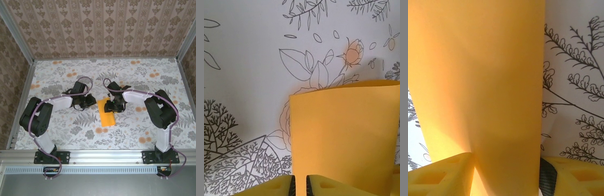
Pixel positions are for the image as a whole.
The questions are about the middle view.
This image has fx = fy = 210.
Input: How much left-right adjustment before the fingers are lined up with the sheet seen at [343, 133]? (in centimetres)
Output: right by 3 cm
